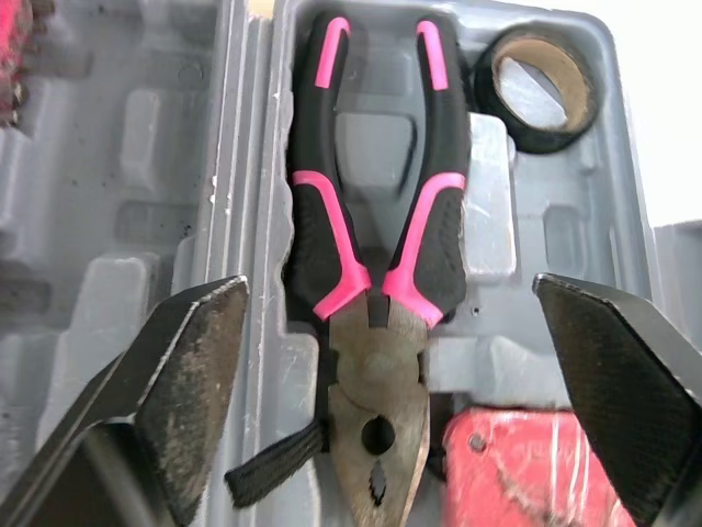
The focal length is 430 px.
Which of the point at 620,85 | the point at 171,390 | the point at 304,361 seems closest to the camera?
the point at 171,390

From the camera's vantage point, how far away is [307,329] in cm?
11.8

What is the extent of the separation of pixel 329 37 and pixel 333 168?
43 mm

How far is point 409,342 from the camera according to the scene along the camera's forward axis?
11.8 centimetres

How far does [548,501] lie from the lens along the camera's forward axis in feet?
0.364

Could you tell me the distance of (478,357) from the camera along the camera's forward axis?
12.1 centimetres

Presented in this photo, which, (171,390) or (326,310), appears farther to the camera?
(326,310)

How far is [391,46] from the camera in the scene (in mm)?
146

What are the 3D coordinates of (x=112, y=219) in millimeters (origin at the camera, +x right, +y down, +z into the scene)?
(-70, -13, 125)

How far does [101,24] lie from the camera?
5.35 inches

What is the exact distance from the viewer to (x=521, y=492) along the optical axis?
11.2 cm

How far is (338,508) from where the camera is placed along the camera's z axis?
114 millimetres

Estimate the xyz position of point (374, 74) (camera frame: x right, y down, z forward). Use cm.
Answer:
(0.8, -6.3, 14.5)

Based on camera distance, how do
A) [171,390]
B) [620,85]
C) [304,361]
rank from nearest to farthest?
[171,390]
[304,361]
[620,85]

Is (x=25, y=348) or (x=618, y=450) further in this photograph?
(x=25, y=348)

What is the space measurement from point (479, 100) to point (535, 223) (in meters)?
0.045

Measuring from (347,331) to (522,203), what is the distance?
71 mm

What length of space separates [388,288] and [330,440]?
4.3 centimetres

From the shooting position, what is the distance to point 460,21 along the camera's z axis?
0.150 metres

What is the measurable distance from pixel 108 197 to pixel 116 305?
3.5 centimetres

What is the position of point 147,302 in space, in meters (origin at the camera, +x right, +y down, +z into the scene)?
(-0.054, 0.011, 0.113)

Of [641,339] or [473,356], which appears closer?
[641,339]

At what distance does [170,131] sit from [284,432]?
94 mm
